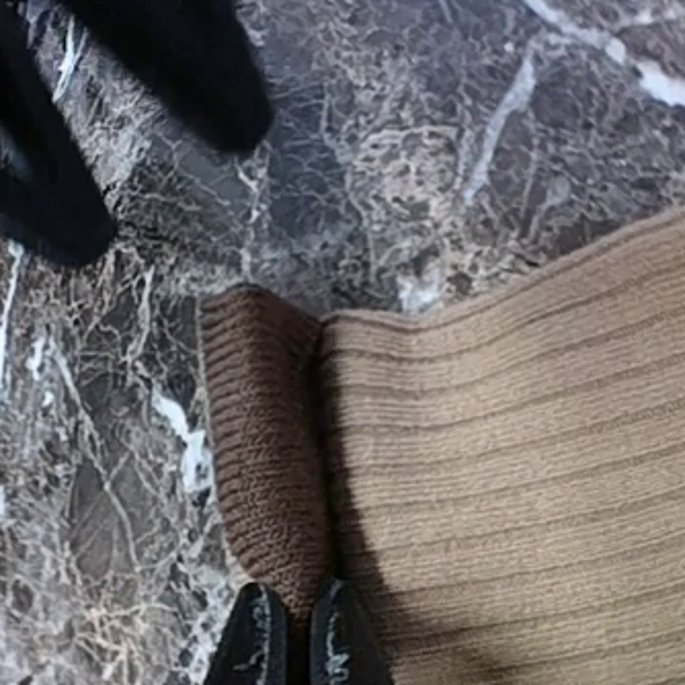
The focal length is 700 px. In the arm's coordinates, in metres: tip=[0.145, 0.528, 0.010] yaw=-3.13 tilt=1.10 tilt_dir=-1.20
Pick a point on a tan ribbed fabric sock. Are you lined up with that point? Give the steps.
Tan ribbed fabric sock: pixel (651, 489)
Spot straight below the gripper: (299, 612)
Offset right in the image: about 0.050 m
Offset up in the image: about 0.011 m
Image right, in the arm's axes = (cos(yaw), sin(yaw)) = (cos(-3.13), sin(-3.13)) = (-1.000, -0.012)
Image up, in the arm's axes = (-sin(yaw), cos(yaw)) = (0.012, -1.000)
Move = offset right * image right + offset up * image up = 0.050 * (-1.000, -0.012) + 0.011 * (0.012, -1.000) = (-0.050, -0.012) m
New position = tip + move = (0.145, 0.528) + (-0.050, -0.012) = (0.095, 0.516) m
Distance to move = sqrt((-0.050)^2 + (-0.012)^2) = 0.051 m
Lined up (within 0.02 m)? 0.051 >= 0.02, so no
